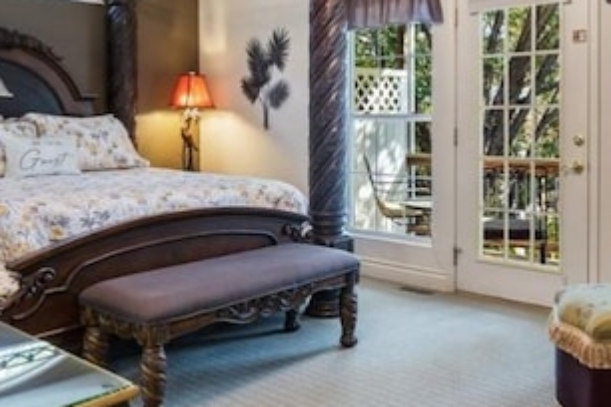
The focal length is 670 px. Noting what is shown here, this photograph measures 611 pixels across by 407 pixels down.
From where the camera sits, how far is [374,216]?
5.13 m

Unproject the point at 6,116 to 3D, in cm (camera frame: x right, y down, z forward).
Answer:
(-213, -65, 518)

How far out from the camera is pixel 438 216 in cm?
458

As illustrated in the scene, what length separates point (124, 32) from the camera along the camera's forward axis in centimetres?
565

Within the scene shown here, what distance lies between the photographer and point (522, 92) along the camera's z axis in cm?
403

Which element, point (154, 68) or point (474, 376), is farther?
point (154, 68)

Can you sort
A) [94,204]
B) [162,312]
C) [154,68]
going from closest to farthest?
[162,312], [94,204], [154,68]

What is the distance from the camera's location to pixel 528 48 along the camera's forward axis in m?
3.97

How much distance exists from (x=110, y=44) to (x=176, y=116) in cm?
86

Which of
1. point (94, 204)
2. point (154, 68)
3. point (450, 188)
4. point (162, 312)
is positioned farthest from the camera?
point (154, 68)

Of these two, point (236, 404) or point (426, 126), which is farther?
point (426, 126)

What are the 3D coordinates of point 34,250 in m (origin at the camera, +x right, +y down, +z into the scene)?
(-1.11, 0.18, 3.03)

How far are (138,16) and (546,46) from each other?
3.61 metres

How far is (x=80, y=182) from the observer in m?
4.08

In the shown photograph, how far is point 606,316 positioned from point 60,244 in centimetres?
226

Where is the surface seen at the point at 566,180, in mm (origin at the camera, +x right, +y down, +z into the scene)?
(1585, -133, 3873)

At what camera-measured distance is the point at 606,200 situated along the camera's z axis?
3688 mm

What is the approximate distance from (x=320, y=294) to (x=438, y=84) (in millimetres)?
1639

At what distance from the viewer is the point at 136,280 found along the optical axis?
306 centimetres

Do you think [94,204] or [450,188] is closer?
[94,204]

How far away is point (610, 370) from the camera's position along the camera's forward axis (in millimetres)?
2371

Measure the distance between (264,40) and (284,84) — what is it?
1.47ft

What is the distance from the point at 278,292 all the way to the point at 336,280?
0.38 meters
